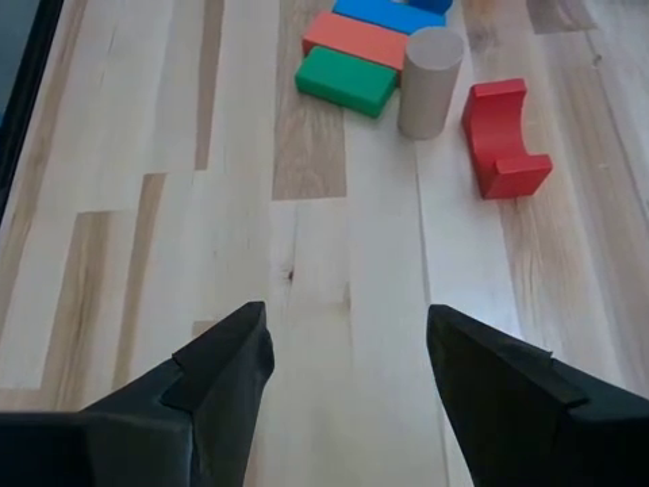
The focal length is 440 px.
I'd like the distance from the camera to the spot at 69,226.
Approximately 278 mm
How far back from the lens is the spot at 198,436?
Approximately 61 mm
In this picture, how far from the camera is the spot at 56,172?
Approximately 295 mm
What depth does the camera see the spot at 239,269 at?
Approximately 256 mm
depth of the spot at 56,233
Approximately 277 mm
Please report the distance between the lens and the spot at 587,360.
Approximately 222 mm
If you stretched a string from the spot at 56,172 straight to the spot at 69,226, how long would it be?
Approximately 46 mm
